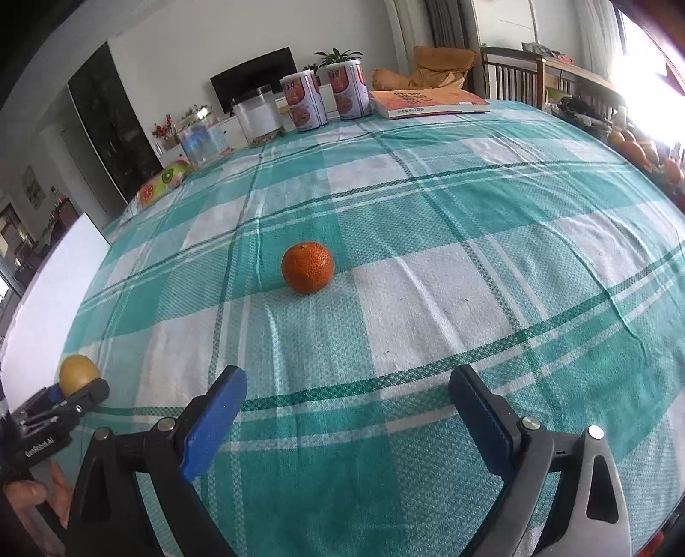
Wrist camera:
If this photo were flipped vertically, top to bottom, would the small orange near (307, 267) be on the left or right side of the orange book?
left
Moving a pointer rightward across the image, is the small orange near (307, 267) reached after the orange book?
no
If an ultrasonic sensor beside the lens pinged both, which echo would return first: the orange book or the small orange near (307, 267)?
the small orange
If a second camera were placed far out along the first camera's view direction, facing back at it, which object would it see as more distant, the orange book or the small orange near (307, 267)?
the small orange
